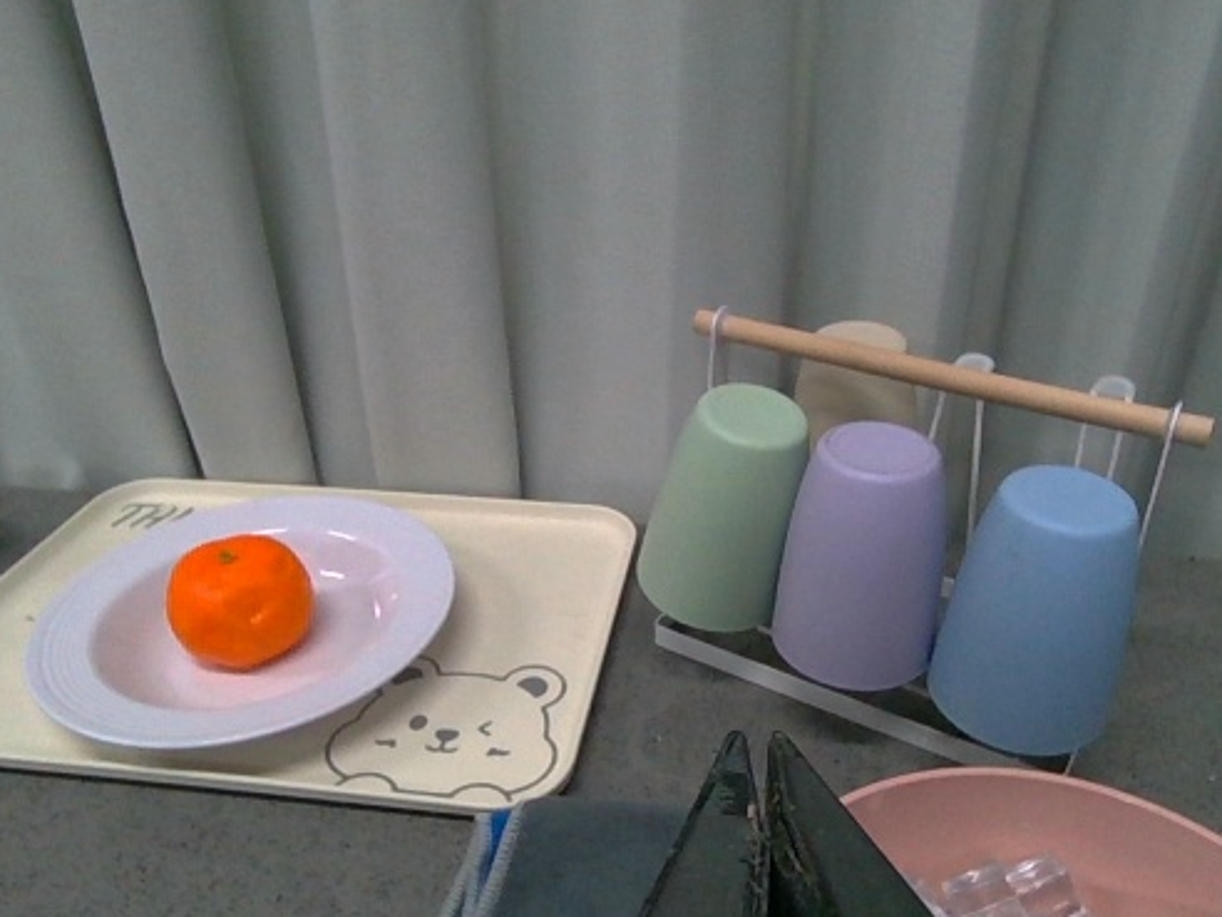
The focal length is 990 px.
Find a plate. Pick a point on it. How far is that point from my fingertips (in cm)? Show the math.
Where the fingertips would meet: pixel (727, 759), depth ≈ 10.0 cm
Plate: pixel (110, 672), depth ≈ 51.3 cm
Forward = object depth - fingertip depth = 51.3 - 10.0 = 41.3 cm
Right of the fingertips ≈ -29.0 cm
Down from the fingertips ≈ 4.8 cm
Distance = sqrt(forward^2 + right^2 + down^2) = sqrt(41.3^2 + (-29.0)^2 + 4.8^2) = 50.7 cm
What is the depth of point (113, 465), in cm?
71.6
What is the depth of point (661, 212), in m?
0.558
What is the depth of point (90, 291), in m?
0.628
